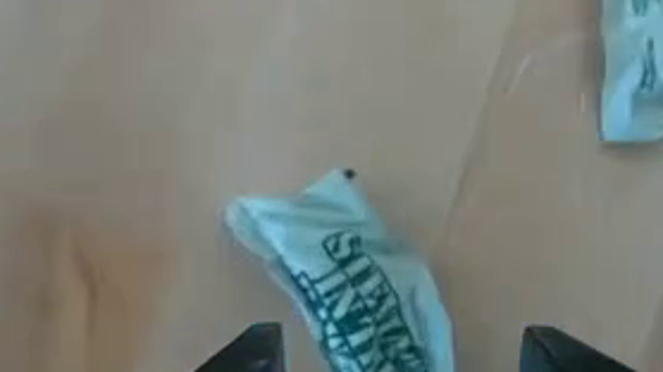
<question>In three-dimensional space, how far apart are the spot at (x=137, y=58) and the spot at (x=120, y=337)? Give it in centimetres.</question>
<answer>4.7</answer>
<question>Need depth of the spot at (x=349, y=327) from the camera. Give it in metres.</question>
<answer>0.126</answer>
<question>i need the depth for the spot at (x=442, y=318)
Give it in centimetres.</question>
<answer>13.2</answer>
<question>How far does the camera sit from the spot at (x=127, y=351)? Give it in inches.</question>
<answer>4.9</answer>
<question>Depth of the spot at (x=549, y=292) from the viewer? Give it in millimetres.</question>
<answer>142</answer>
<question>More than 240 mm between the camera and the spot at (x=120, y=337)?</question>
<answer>no</answer>
